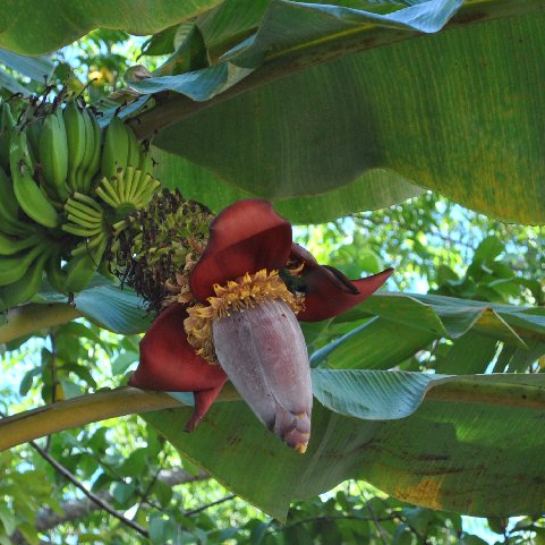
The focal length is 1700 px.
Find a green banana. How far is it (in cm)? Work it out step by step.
Position in the image: (30, 186)
Endpoints: (13, 143), (49, 228)
Apparent size = √((49 - 13)² + (228 - 143)²) = 92 px
Real size ≈ 14.2 cm
Depth = focal length · real size / apparent size = 1700 · 14.2 / 92 = 262.4 cm
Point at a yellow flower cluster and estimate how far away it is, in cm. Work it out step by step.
Position in the image: (235, 304)
Endpoints: (185, 334), (281, 279)
Apparent size = √((281 - 185)² + (334 - 279)²) = 111 px
Real size ≈ 15.4 cm
Depth = focal length · real size / apparent size = 1700 · 15.4 / 111 = 235.9 cm
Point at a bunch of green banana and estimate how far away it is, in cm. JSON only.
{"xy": [19, 196], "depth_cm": 256.8}
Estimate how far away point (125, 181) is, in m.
2.60
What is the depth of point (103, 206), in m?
2.61
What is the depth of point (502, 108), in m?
3.06
